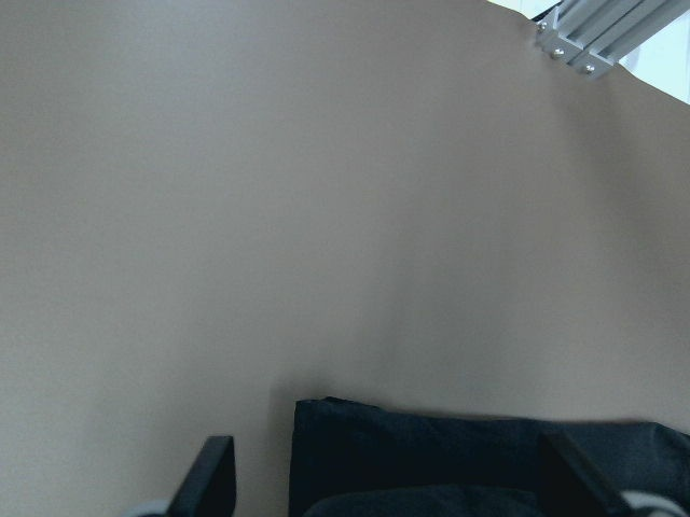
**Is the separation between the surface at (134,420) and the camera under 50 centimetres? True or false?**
True.

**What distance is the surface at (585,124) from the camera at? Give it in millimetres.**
Maybe 473 millimetres.

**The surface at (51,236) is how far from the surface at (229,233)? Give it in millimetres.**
~103 millimetres

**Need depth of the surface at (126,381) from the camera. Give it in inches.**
I'd estimate 11.0 inches.

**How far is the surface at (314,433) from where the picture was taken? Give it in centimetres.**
Somewhere near 29.7 centimetres.

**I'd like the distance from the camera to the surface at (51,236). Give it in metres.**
It's about 0.293 metres away.

